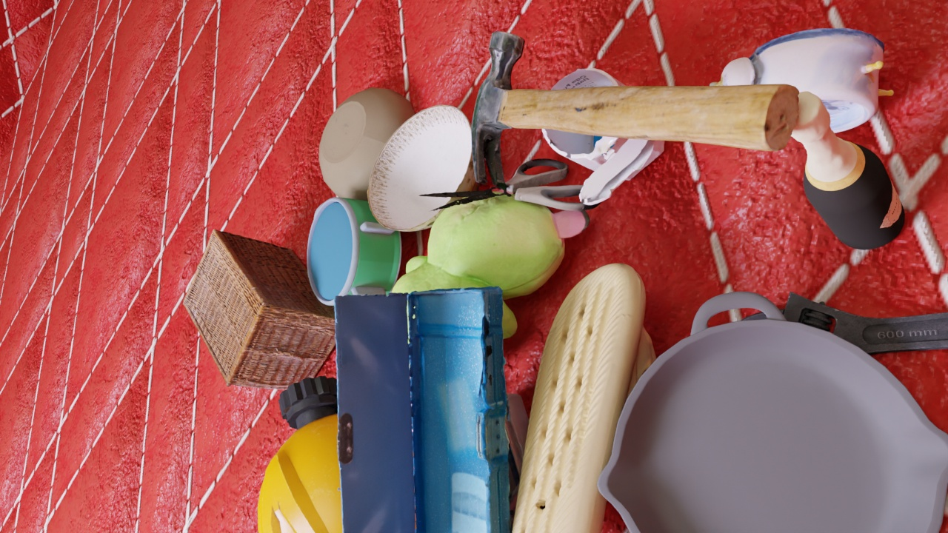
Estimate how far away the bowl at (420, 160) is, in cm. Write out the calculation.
Edge pixels: (419, 111), (419, 230)
Actual span across the line of sight ≈ 12.7 cm
Span in the image = 230 - 111 = 119 px
Focal length ≈ 680 px
Distance from the camera = focal length * actual span / span in the image = 680 * 12.7 / 119 = 72.6 cm
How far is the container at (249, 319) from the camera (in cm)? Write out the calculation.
Edge pixels: (258, 240), (258, 387)
Actual span across the line of sight ≈ 17.9 cm
Span in the image = 387 - 240 = 147 px
Distance from the camera = focal length * actual span / span in the image = 680 * 17.9 / 147 = 82.8 cm
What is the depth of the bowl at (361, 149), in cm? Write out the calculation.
Edge pixels: (393, 90), (334, 194)
Actual span across the line of sight ≈ 14.9 cm
Span in the image = sqrt((393 - 334)^2 + (194 - 90)^2) = 120 px
Distance from the camera = focal length * actual span / span in the image = 680 * 14.9 / 120 = 84.4 cm
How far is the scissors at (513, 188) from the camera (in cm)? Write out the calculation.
Edge pixels: (421, 195), (597, 204)
Actual span across the line of sight ≈ 16.0 cm
Span in the image = sqrt((597 - 421)^2 + (204 - 195)^2) = 176 px
Distance from the camera = focal length * actual span / span in the image = 680 * 16.0 / 176 = 61.8 cm
